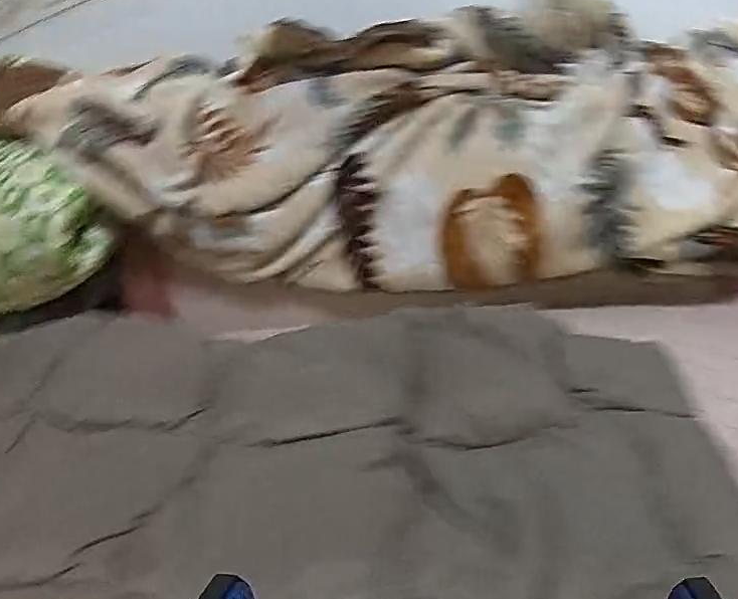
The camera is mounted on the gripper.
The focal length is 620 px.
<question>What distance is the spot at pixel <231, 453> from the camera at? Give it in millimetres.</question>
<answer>~239 millimetres</answer>
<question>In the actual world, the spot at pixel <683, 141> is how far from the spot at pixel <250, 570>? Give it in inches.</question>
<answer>~25.9 inches</answer>
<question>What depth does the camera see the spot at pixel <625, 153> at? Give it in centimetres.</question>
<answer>~59.6 centimetres</answer>
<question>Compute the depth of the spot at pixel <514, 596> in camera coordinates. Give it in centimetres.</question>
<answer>~16.7 centimetres</answer>
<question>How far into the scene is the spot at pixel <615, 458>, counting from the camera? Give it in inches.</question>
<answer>~8.5 inches</answer>
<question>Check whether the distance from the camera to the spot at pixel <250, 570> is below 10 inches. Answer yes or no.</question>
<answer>yes</answer>
